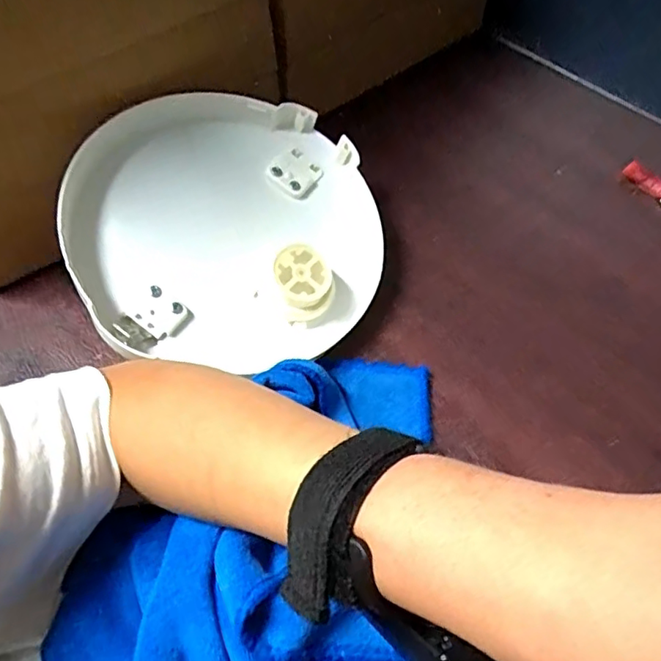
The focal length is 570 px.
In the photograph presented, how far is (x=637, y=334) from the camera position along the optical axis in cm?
40.7

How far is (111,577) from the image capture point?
0.280 metres

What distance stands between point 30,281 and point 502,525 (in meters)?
0.379

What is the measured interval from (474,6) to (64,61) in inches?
18.32

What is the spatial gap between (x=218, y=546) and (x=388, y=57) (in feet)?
1.748

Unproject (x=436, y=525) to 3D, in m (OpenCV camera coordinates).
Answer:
(0.030, 0.056, 0.165)

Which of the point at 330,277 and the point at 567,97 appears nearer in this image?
the point at 330,277

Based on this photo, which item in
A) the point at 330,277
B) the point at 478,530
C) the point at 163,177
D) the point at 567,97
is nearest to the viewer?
the point at 478,530

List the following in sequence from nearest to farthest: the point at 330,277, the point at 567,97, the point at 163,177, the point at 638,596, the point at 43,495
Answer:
the point at 638,596, the point at 43,495, the point at 330,277, the point at 163,177, the point at 567,97

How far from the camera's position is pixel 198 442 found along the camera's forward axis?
0.778ft

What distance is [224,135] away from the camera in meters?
0.426

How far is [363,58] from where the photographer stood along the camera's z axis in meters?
0.576

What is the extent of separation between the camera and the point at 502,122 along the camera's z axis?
1.719 feet

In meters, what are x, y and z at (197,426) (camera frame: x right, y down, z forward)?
(-0.057, 0.041, 0.244)

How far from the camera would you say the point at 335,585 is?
0.601ft

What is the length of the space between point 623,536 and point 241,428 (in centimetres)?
14.2

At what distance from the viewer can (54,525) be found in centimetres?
25.0

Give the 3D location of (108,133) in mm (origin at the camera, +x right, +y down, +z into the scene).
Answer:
(-149, -132, 385)

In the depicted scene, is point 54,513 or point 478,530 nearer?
point 478,530

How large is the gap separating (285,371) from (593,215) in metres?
0.300

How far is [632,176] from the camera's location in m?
0.483

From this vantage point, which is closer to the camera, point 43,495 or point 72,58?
point 43,495

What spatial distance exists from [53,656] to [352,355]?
0.227 meters
